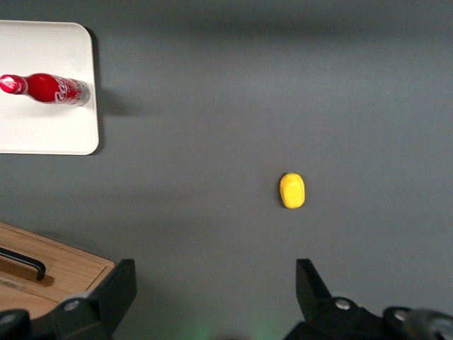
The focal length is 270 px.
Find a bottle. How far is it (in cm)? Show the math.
Position in the image: (47, 88)
Endpoints: (42, 102), (47, 74)
Span in pixels = √((47 − 42)² + (102 − 74)²) = 28 px
True span ≈ 5.0 cm
Depth = focal length × true span ÷ span in pixels = 270 × 5.0 ÷ 28 = 48.2 cm
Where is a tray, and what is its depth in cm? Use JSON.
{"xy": [57, 49], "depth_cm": 55.6}
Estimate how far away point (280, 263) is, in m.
0.663
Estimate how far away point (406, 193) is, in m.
0.631
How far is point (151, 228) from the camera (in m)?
0.640
